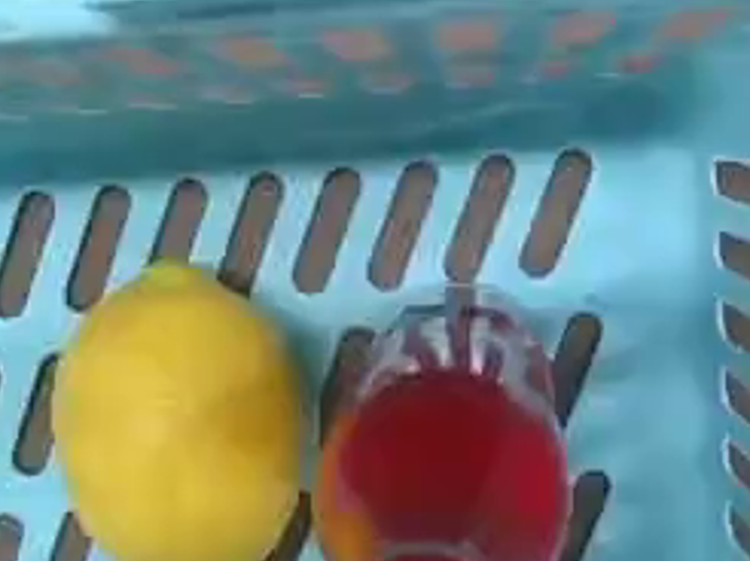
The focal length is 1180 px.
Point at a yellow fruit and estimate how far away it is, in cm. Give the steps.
Pixel: (181, 428)
Edge pixels: (101, 549), (260, 310)
Apparent size = sqrt((260 - 101)**2 + (549 - 310)**2) = 287 px
Real size ~ 7.2 cm
Depth = focal length * real size / apparent size = 1180 * 7.2 / 287 = 29.6 cm
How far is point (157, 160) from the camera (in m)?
0.334
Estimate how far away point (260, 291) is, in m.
0.341
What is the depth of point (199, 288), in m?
0.303
